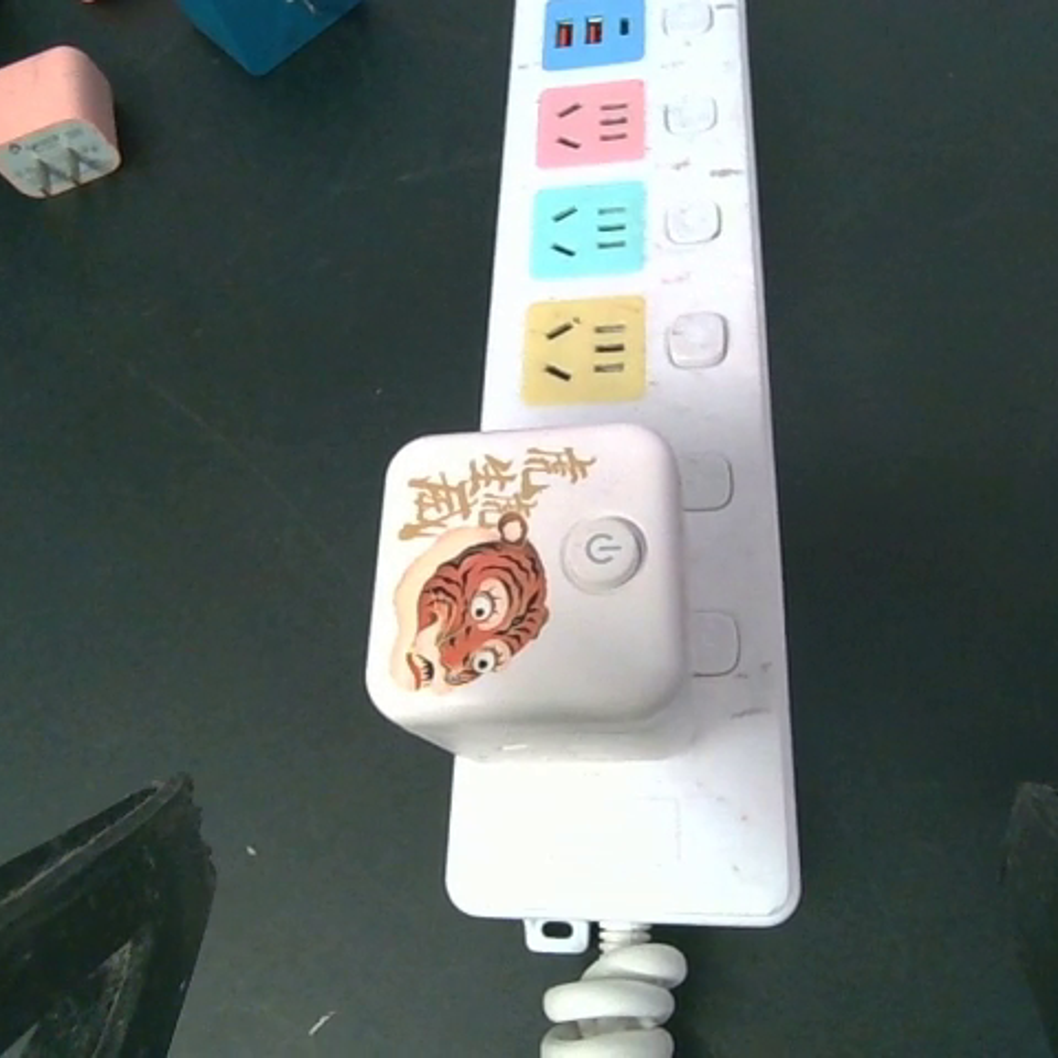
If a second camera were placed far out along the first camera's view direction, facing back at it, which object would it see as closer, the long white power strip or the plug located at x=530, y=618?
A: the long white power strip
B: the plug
A: the long white power strip

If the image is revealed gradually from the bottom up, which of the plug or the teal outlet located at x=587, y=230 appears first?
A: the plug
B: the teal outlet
A: the plug

